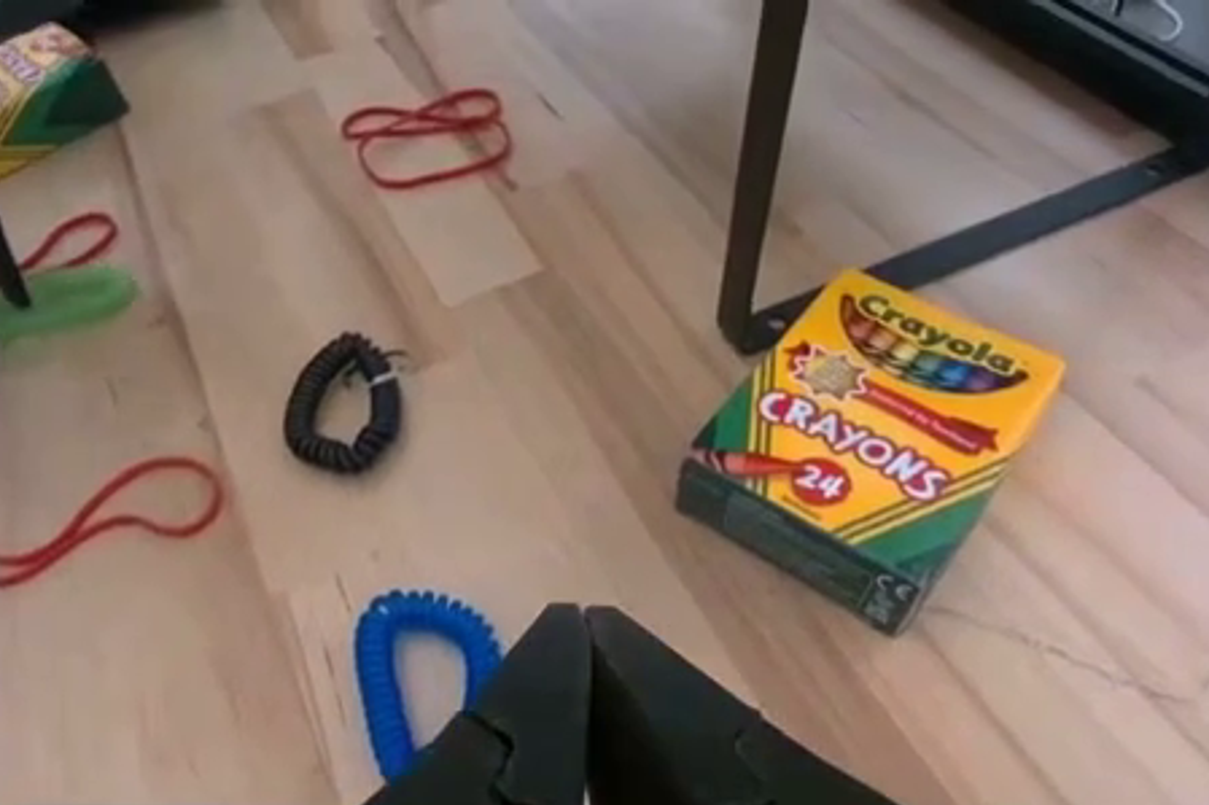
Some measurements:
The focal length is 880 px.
The crayon box at (x=852, y=456) or the black coil at (x=348, y=459): which one is farther away from the camera? That's the black coil.
Before the grasp: does the crayon box at (x=852, y=456) fit within a 3 centimeters grip aperture? No.
